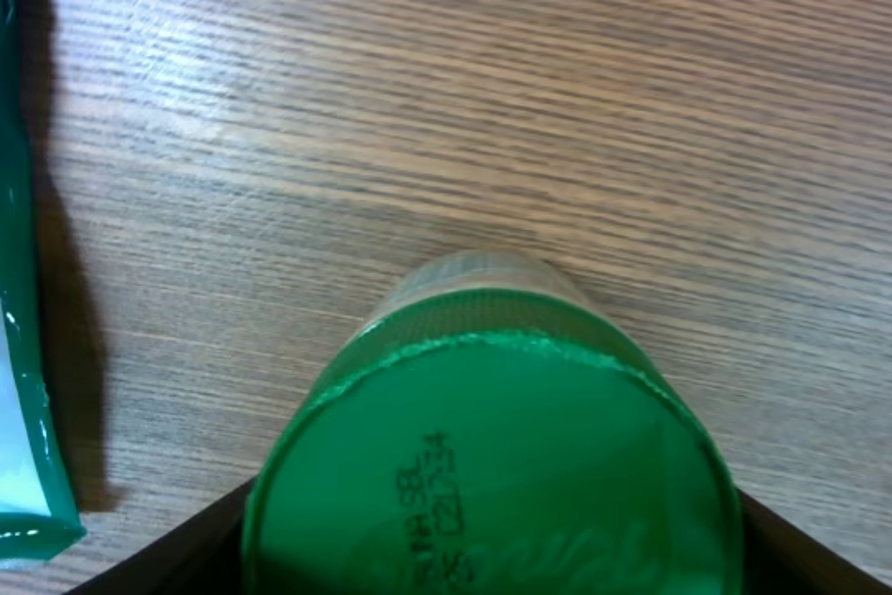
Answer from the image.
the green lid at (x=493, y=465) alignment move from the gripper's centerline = Right 1 millimeter, then up 24 millimeters
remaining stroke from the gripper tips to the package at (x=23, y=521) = 36 millimeters
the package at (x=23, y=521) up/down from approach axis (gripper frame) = Down 48 millimeters
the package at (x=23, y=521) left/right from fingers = Left 130 millimeters
